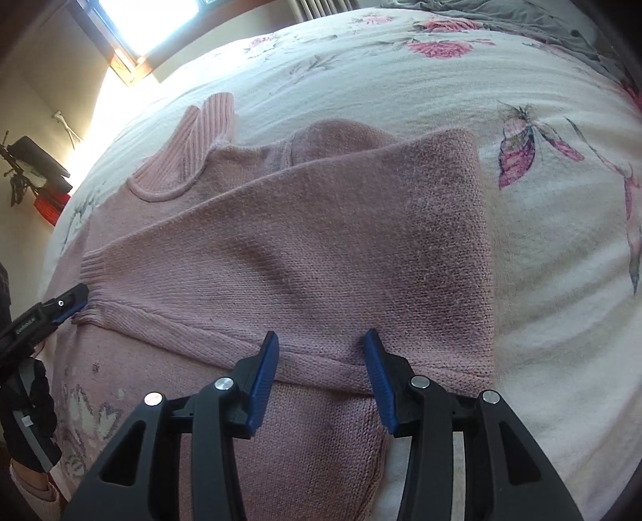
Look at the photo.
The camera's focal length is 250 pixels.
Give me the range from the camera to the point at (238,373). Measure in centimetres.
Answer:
8.4 cm
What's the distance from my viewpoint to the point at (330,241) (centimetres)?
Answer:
13.2 cm
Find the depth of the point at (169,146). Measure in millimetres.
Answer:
246 mm
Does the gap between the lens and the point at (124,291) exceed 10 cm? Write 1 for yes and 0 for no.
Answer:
1
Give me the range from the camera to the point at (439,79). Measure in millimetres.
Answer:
145 mm
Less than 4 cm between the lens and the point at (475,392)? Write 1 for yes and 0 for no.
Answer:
0
